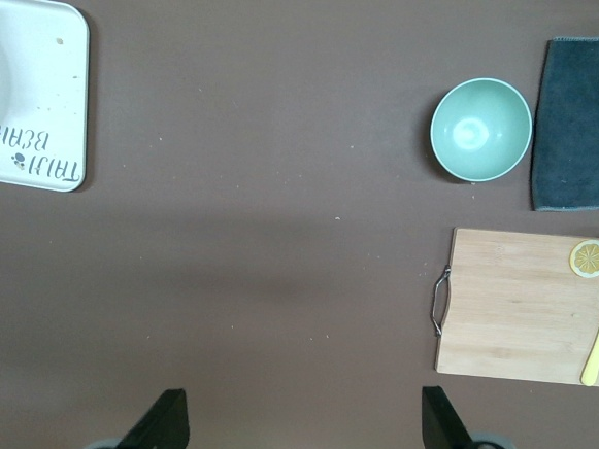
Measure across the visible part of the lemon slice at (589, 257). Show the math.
True span ~ 5.6 cm
Edge pixels: (589, 240), (589, 277)
Span in pixels = 277 - 240 = 37 px
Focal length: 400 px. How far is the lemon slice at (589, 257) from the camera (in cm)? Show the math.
Distance = focal length * true span / span in pixels = 400 * 5.6 / 37 = 60.5 cm
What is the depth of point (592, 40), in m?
0.54
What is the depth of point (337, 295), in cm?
63.3
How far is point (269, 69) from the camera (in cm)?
57.2
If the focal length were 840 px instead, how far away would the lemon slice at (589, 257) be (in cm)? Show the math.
Distance = focal length * true span / span in pixels = 840 * 5.6 / 37 = 127.1 cm
